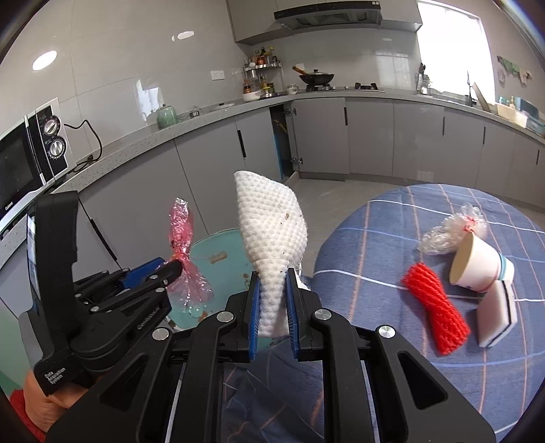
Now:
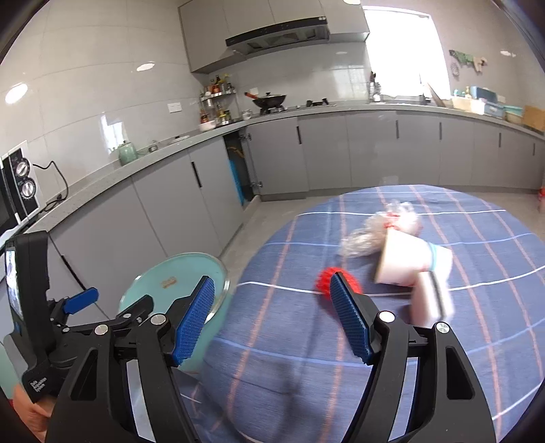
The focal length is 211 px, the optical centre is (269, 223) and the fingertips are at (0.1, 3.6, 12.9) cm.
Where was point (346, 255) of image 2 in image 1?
[425, 251]
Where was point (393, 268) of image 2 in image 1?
[471, 272]
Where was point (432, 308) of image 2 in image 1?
[504, 315]
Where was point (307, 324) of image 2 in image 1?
[394, 321]
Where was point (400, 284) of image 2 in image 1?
[471, 288]
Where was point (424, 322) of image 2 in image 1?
[495, 328]
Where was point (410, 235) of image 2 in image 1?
[484, 242]
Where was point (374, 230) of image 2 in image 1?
[451, 230]
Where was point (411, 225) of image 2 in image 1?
[483, 231]
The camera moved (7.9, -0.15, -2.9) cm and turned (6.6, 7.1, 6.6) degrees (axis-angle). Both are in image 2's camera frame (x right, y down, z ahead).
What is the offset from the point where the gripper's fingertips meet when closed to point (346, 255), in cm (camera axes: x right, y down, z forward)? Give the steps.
In image 1: (425, 251)
Lens distortion: too large to triangulate
Depth ~ 26.6 cm
Right of the camera ~ 10.2 cm
Down from the camera ~ 4.2 cm
Offset = (right, down, depth) - fingertips = (10.2, 4.2, 26.6) - (0.1, 3.6, 12.9) = (10.1, 0.6, 13.7) cm
Between the fingers? no
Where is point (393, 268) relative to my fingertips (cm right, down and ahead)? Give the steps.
In image 1: (471, 272)
Lens distortion: too large to triangulate
Depth ~ 19.5 cm
Right of the camera ~ 13.2 cm
Down from the camera ~ 4.7 cm
Offset = (right, down, depth) - fingertips = (13.2, 4.7, 19.5) - (0.1, 3.6, 12.9) = (13.1, 1.1, 6.6) cm
Between the fingers? no
